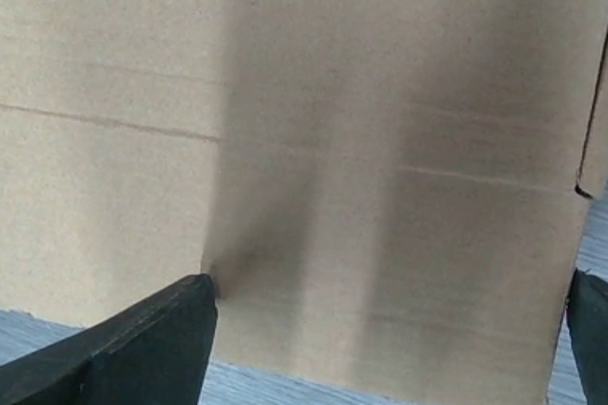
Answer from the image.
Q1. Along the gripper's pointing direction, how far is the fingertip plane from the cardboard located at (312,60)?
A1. 2.3cm.

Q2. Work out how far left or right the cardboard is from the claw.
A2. Left 1.4cm.

